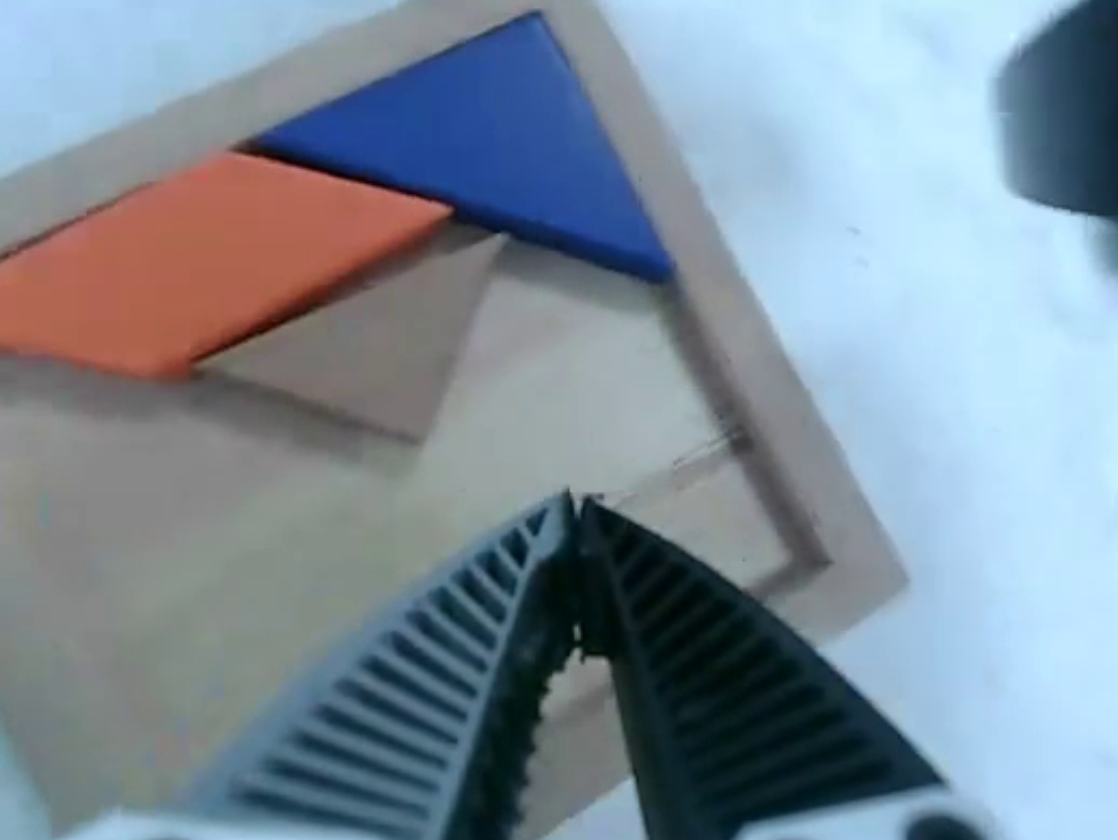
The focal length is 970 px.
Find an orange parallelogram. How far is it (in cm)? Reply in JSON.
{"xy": [186, 258], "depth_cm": 14.0}
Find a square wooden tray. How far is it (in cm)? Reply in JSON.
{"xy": [737, 337], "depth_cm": 15.6}
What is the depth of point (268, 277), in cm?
14.2
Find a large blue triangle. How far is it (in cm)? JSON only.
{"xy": [486, 137], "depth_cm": 15.1}
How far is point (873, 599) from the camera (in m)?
0.156
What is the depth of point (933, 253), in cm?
17.3
